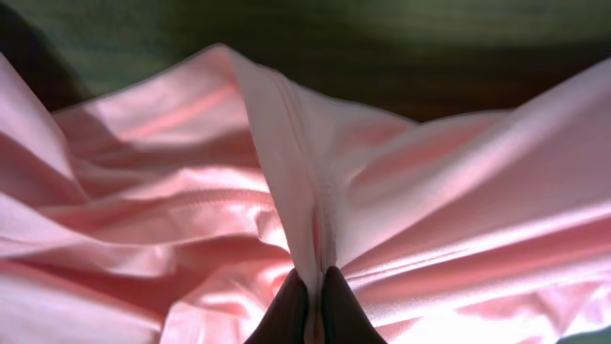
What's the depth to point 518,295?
0.194 m
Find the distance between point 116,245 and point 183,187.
0.038 m
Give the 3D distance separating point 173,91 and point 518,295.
0.233 m
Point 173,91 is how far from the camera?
0.143 m
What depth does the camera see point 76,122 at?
0.138 m
